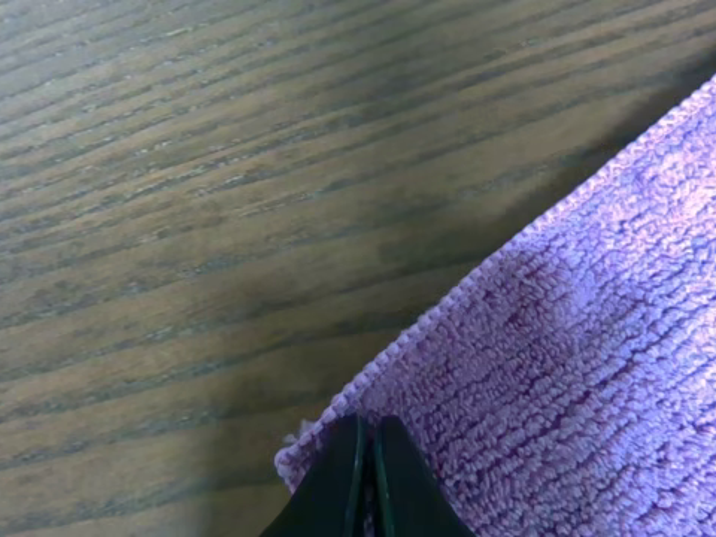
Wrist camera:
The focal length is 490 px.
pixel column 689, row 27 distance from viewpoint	11.4 centimetres
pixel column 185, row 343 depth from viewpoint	11.1 centimetres
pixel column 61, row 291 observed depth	11.7 centimetres
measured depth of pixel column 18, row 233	12.2 centimetres
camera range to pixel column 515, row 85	11.6 centimetres
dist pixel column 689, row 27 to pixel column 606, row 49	2.1 centimetres
